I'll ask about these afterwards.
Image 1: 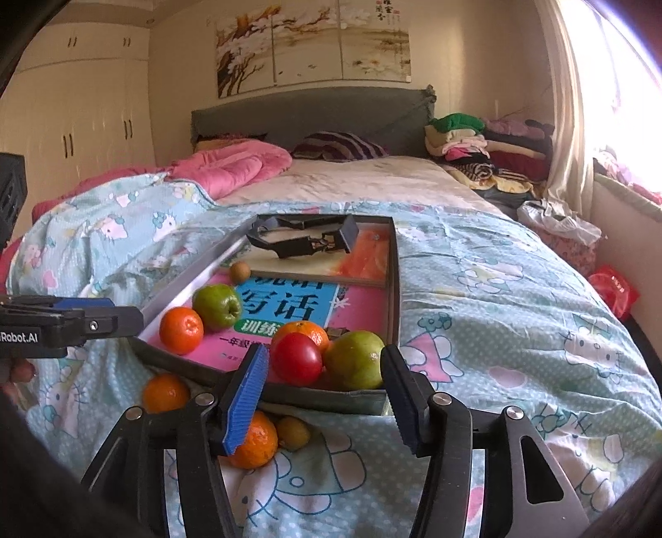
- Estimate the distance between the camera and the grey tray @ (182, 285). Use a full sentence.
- Measured from the camera, the grey tray @ (182, 285) is 10.1 in away.
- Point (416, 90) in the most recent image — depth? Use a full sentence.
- The camera sees point (416, 90) in the most recent image at a depth of 60.8 in.
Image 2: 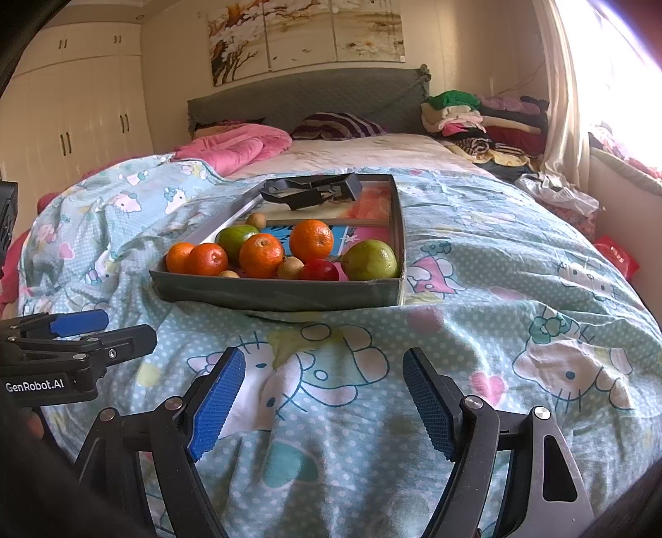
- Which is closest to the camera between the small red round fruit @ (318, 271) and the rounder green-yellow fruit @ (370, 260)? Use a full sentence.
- Between the small red round fruit @ (318, 271) and the rounder green-yellow fruit @ (370, 260), the one that comes first in depth is the rounder green-yellow fruit.
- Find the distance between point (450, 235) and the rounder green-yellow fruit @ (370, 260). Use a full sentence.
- A straight line from point (450, 235) to the rounder green-yellow fruit @ (370, 260) would be 5.6 in long.
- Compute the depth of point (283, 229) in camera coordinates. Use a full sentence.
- Relative to the camera, point (283, 229) sits at a depth of 12.1 in.
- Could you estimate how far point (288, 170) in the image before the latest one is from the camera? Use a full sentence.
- Relative to the camera, point (288, 170) in the image before the latest one sits at a depth of 46.0 in.
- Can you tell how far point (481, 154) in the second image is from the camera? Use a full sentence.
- The depth of point (481, 154) in the second image is 48.1 in.
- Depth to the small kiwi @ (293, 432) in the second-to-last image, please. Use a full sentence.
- Along the camera's viewing axis, the small kiwi @ (293, 432) in the second-to-last image is 5.3 in out.
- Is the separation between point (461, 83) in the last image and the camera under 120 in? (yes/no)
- Yes.
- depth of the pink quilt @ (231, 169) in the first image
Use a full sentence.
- The image puts the pink quilt @ (231, 169) in the first image at a depth of 31.7 in.
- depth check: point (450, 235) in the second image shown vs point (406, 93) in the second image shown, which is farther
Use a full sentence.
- Of point (450, 235) in the second image shown and point (406, 93) in the second image shown, the one sitting further away is point (406, 93) in the second image shown.
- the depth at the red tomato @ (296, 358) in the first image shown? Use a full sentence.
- The range from the camera to the red tomato @ (296, 358) in the first image shown is 5.2 in.
